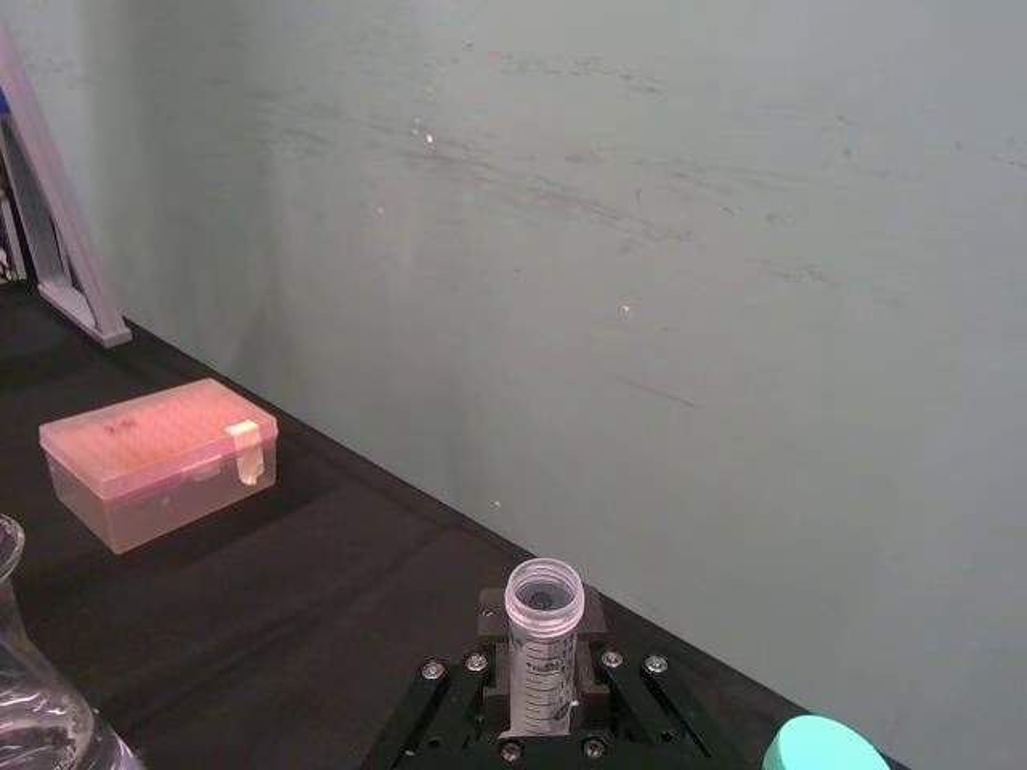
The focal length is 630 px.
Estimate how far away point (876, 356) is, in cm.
58.3
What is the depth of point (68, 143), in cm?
130.4
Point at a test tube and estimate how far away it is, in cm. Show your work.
Pixel: (543, 597)
Opposite edges: (509, 647), (575, 647)
Apparent size = 575 - 509 = 66 px
Actual size ~ 1.5 cm
Distance from the camera = focal length * actual size / apparent size = 630 * 1.5 / 66 = 14.3 cm
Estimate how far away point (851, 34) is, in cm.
51.7
